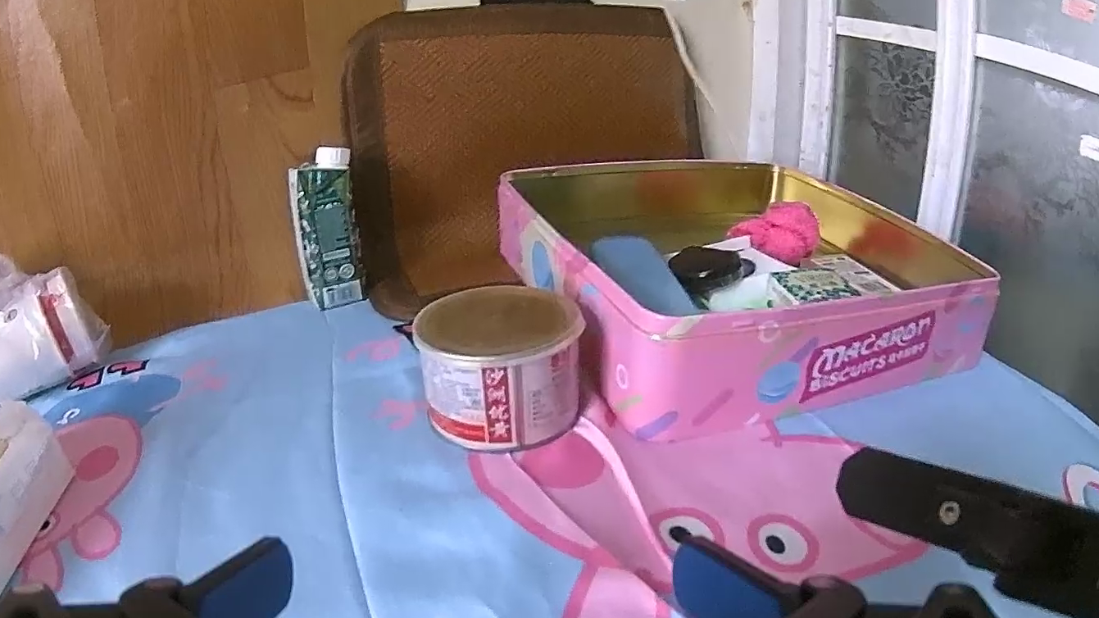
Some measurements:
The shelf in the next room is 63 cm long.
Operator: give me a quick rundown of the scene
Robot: A table with a light blue cartoon-pig cover holds an open pink tin with assorted items inside, a round lidded container and a green carton with a white cap. A brown chair back is behind it, with a wood-look panel on the left and white-framed glass panes on the right. Dark gripper parts show along the bottom edge.
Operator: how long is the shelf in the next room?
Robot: 63 cm
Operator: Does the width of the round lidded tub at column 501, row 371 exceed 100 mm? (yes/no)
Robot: No
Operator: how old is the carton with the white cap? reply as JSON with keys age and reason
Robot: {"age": null, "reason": "can't tell the carton's age from a photo"}
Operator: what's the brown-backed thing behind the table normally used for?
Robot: sitting on
